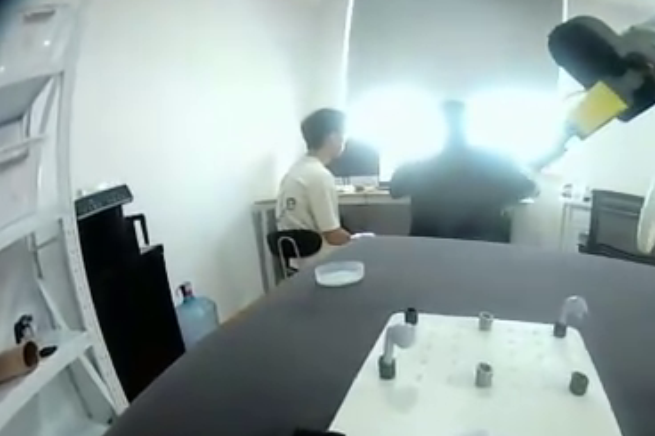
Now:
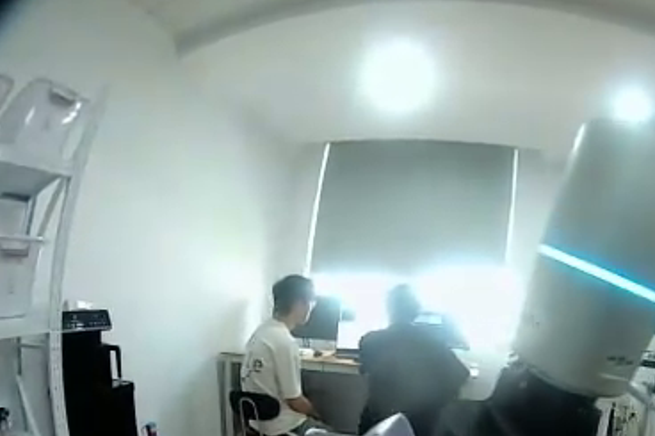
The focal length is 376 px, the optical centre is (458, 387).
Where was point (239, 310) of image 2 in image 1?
[271, 162]
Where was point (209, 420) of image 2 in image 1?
[247, 270]
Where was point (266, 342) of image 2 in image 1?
[298, 179]
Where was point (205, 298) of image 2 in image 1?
[232, 152]
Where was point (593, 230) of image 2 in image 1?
moved
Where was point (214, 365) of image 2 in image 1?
[249, 217]
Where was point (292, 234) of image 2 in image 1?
[322, 79]
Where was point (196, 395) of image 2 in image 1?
[232, 248]
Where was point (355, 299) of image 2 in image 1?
[395, 134]
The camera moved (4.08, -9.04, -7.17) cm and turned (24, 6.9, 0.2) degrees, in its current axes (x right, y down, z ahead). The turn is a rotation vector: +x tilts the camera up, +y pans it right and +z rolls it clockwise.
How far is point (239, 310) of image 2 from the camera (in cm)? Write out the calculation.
Same point in image 1: (271, 162)
Lens distortion: too large to triangulate
Depth ~ 231.1 cm
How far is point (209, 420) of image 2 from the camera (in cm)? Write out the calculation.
Same point in image 1: (247, 270)
Lens distortion: too large to triangulate
Depth ~ 206.8 cm
